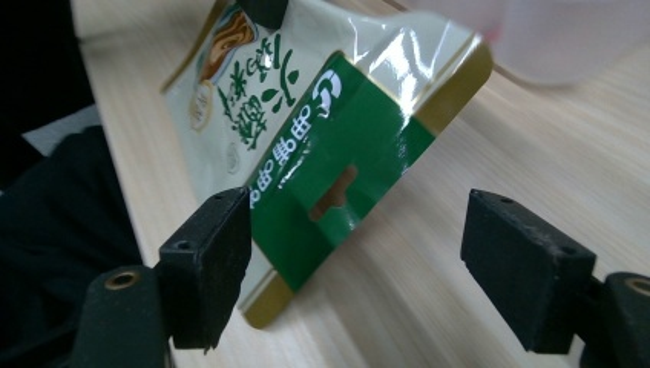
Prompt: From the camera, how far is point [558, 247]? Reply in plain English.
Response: Its depth is about 65 mm.

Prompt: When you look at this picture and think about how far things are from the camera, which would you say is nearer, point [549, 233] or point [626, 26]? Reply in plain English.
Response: Point [549, 233] is in front.

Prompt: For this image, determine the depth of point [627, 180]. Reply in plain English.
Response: Roughly 123 mm.

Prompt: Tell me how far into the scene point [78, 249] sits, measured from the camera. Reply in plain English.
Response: It's roughly 259 mm from the lens.

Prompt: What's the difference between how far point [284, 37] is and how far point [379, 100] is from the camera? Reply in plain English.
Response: 30 mm more distance.

